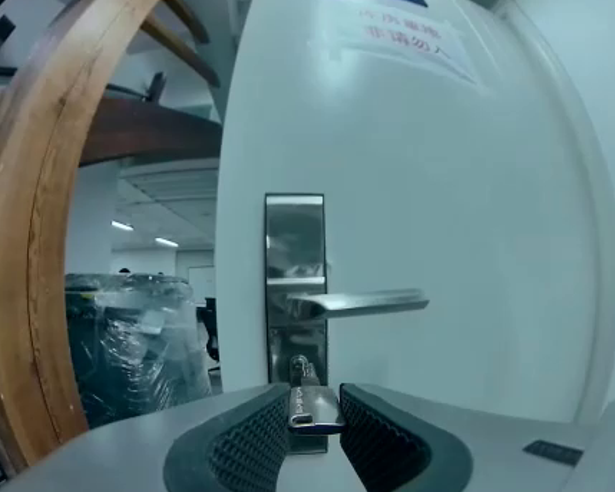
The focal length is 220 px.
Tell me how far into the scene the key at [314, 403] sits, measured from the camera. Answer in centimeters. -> It's 9.1 cm away.
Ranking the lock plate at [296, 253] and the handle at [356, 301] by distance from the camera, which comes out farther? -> The lock plate, I'd say.
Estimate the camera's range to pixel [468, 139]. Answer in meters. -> 0.291 m or so.
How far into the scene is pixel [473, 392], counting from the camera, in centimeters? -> That's 22.7 cm.
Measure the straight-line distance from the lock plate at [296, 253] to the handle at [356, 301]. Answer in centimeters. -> Roughly 9.2 cm in a straight line.
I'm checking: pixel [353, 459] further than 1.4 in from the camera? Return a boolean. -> true
